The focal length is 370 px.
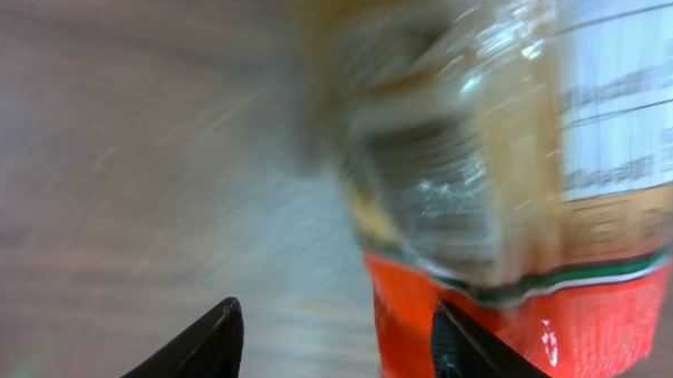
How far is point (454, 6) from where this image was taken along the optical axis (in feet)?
0.30

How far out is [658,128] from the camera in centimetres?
10.0

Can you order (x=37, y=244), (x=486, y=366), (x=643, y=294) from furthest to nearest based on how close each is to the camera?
1. (x=37, y=244)
2. (x=643, y=294)
3. (x=486, y=366)

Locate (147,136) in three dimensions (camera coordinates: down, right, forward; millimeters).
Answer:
(-17, -63, 121)

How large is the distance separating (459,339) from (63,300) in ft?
0.59

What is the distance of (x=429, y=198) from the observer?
114 millimetres

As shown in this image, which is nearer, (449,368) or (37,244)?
(449,368)

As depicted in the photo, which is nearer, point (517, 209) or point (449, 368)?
point (449, 368)

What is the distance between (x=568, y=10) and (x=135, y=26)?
11.7 centimetres

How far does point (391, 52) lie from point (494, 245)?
6.7 centimetres

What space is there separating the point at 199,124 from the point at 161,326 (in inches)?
4.18

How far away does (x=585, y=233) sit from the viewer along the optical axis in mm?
113

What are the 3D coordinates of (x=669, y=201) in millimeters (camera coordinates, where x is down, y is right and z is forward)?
(4, 100, 110)

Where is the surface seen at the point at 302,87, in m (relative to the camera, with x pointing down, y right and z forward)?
(-0.030, -0.010, 0.107)

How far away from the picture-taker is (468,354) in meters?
0.07

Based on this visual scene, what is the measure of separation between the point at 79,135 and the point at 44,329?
11.9cm

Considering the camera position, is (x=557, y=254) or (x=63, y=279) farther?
(x=63, y=279)

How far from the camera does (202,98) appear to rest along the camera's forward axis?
0.368 feet

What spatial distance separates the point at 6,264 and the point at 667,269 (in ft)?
0.85

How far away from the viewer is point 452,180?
0.360 feet

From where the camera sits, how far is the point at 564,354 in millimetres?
124

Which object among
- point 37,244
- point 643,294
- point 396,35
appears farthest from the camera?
point 37,244

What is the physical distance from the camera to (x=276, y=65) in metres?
0.10
